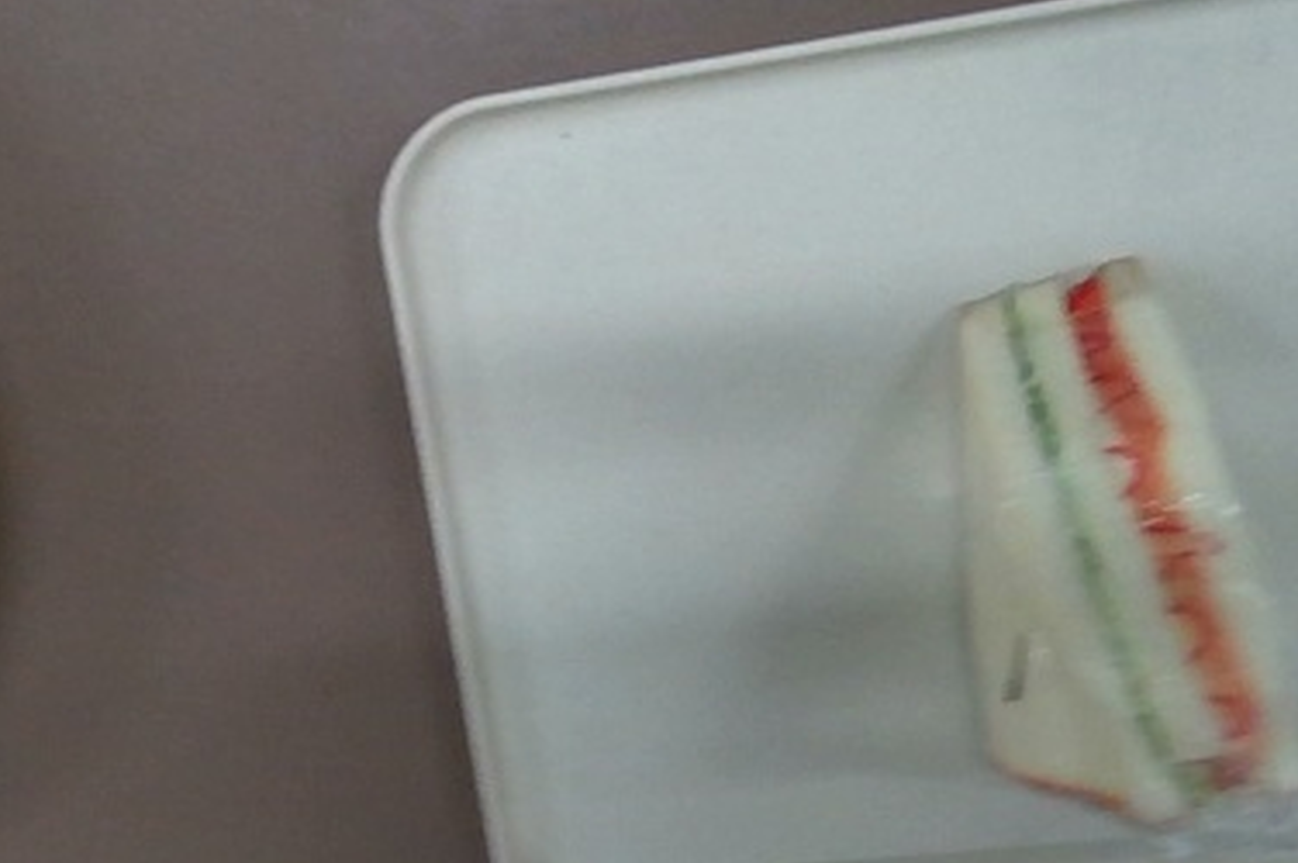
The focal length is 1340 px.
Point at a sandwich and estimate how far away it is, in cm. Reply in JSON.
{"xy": [1116, 547], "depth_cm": 32.4}
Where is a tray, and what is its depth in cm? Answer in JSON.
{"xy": [723, 460], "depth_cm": 38.8}
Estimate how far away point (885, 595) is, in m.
0.396
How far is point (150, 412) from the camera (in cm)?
40.3
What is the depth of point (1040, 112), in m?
0.344
